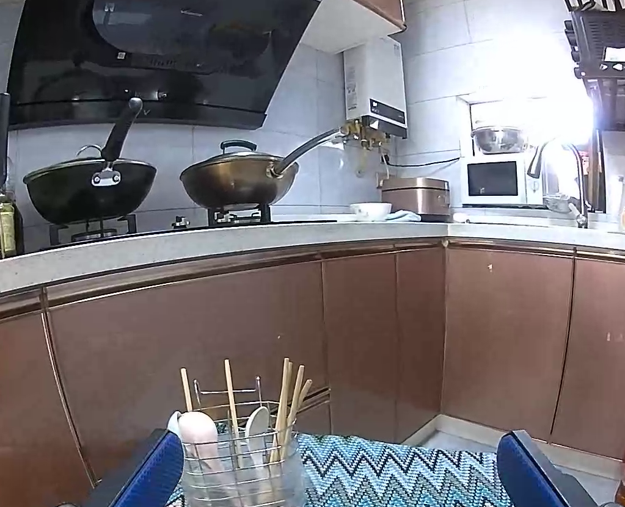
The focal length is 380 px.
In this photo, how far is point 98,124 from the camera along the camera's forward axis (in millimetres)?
971

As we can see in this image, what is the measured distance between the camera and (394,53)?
172.2cm

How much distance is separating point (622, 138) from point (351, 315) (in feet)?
4.607

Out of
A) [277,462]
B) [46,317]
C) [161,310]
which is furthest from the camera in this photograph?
[161,310]

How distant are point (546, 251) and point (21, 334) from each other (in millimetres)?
1266

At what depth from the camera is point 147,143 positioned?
43.02 inches

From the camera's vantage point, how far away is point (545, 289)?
3.239 ft

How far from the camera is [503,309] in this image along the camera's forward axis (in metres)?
1.093

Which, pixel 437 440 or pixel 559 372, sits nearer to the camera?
pixel 559 372

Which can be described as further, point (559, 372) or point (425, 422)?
point (425, 422)

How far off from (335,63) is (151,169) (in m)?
1.230

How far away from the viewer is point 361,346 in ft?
3.059

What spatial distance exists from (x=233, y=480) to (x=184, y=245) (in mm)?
381

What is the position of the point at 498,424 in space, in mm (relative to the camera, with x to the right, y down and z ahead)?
(657, 581, 1103)

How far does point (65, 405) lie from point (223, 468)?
1.015 feet

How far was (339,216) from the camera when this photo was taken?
5.019ft

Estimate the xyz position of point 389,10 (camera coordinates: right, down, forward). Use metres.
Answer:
(0.276, -0.997, 1.260)

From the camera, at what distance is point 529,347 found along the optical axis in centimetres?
102.5

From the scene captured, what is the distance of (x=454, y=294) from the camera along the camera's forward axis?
1221 millimetres

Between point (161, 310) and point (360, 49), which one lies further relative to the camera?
point (360, 49)

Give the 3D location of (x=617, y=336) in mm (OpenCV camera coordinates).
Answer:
(888, 197, 813)

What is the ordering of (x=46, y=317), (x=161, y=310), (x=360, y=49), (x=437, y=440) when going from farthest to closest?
(x=360, y=49) → (x=437, y=440) → (x=161, y=310) → (x=46, y=317)

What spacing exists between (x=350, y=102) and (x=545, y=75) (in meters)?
0.932
